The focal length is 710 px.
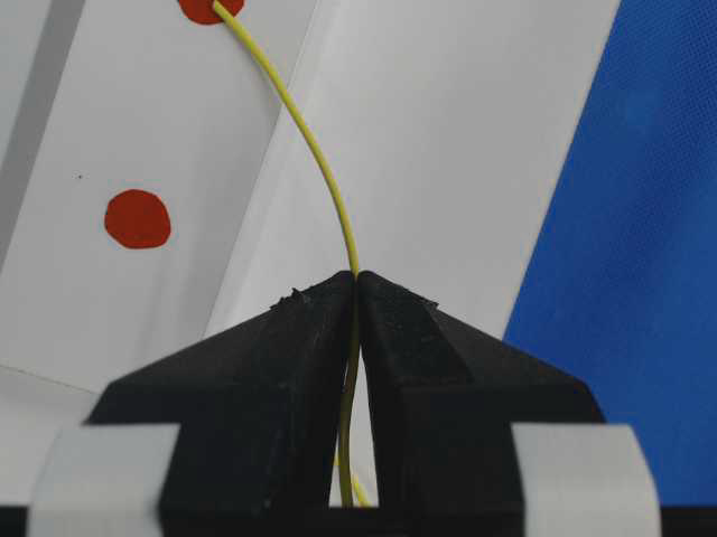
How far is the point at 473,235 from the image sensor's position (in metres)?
0.218

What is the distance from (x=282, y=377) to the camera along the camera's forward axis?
0.081 m

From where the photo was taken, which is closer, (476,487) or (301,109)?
(476,487)

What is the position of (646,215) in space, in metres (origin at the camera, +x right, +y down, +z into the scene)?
(0.098, -0.016, 0.232)

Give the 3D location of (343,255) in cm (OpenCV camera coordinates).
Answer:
(-0.1, -0.2, 21.3)

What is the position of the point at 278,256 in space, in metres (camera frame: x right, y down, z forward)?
(-0.020, -0.002, 0.211)

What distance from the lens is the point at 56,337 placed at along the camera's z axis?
0.188 metres

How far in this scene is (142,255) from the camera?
188 mm

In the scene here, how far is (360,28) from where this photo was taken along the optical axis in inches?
8.01

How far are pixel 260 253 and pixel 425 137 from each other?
0.196ft

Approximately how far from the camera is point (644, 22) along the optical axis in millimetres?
222

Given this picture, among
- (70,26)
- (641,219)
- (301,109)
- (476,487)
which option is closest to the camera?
(476,487)

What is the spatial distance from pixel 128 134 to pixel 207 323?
5.4cm

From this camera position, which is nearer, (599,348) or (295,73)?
(295,73)

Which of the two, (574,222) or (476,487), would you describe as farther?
(574,222)

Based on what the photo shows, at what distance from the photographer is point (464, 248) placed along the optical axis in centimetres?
21.8

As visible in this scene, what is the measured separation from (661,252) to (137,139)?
168mm

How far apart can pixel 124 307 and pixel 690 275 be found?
0.180m

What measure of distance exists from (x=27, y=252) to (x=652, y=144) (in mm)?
190

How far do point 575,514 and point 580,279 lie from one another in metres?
0.180

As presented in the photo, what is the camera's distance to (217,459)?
0.066 meters

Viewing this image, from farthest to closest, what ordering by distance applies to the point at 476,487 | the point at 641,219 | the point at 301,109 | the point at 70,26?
the point at 641,219 > the point at 301,109 > the point at 70,26 > the point at 476,487

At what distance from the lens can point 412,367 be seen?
0.290 ft
